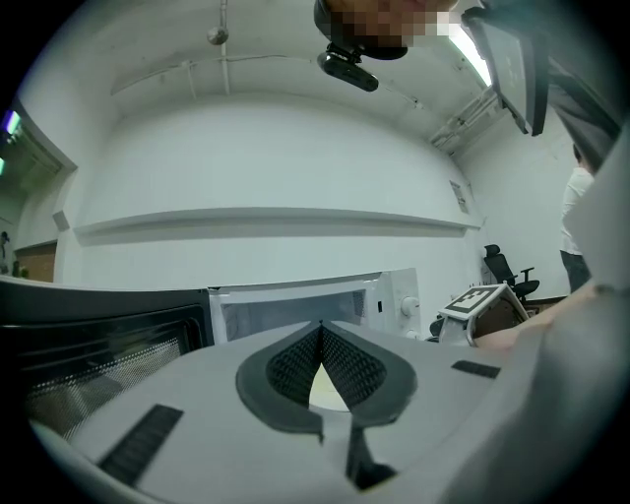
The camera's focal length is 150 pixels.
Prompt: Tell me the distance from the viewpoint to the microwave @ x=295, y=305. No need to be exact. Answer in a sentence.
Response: Looking through the camera, the microwave @ x=295, y=305 is about 51cm away.

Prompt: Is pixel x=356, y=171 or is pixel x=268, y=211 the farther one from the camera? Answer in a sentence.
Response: Depth comparison of pixel x=356, y=171 and pixel x=268, y=211: the farther is pixel x=356, y=171.

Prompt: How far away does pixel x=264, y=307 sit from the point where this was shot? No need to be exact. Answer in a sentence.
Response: Relative to the camera, pixel x=264, y=307 sits at a depth of 48cm.

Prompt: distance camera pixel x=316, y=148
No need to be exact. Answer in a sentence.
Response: The image puts pixel x=316, y=148 at a depth of 112cm.

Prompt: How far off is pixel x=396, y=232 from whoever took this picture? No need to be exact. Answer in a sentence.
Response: Pixel x=396, y=232 has a depth from the camera of 135cm.

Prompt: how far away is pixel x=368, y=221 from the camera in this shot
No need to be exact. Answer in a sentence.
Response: The range from the camera to pixel x=368, y=221 is 127cm.

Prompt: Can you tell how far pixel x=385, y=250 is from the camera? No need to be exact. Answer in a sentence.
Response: Measured from the camera, pixel x=385, y=250 is 126cm away.

